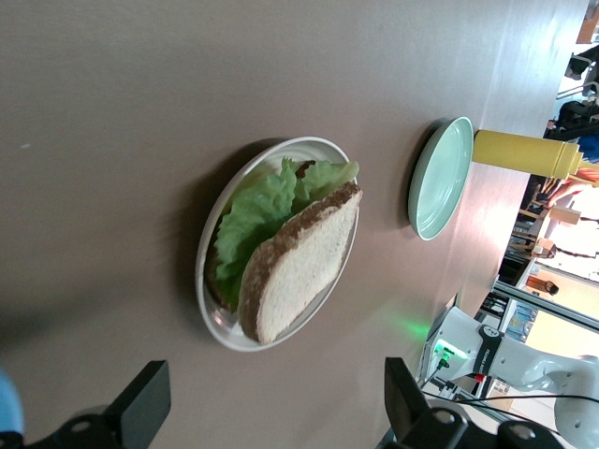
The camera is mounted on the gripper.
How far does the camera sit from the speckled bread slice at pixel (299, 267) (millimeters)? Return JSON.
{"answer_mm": 269}
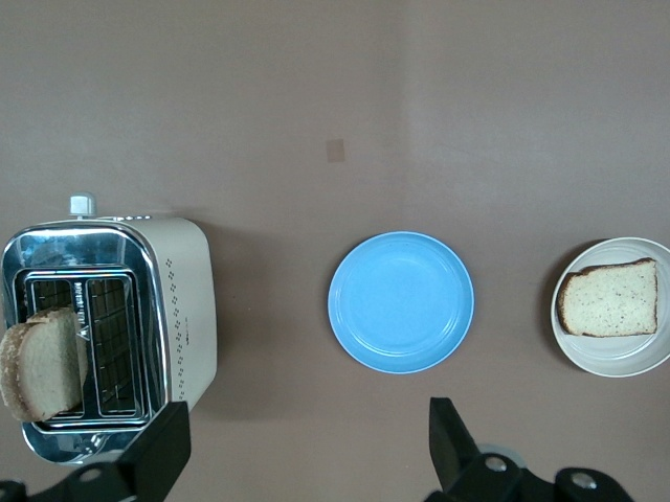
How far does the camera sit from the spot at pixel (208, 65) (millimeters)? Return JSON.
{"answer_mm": 533}
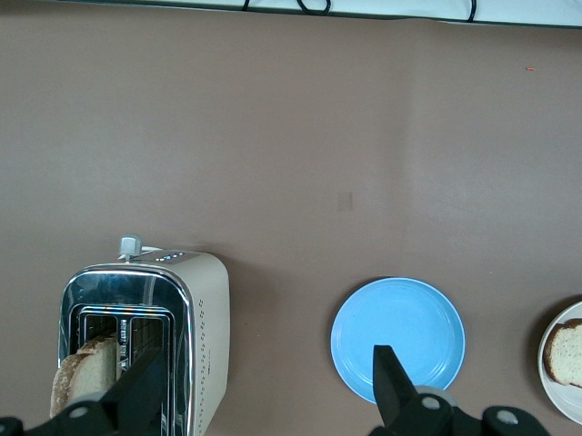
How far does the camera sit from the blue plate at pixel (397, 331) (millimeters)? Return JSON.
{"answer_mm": 538}
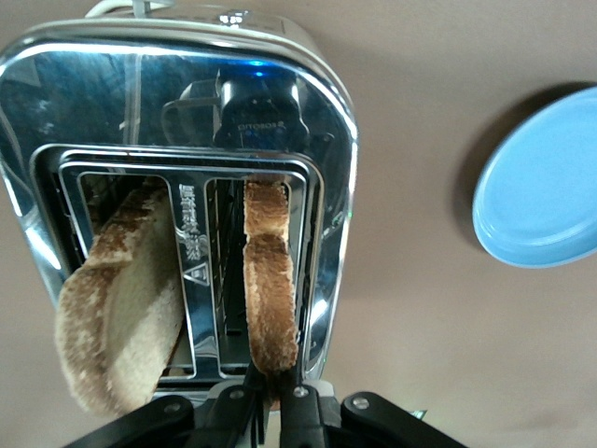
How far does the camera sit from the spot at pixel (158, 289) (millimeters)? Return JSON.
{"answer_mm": 194}
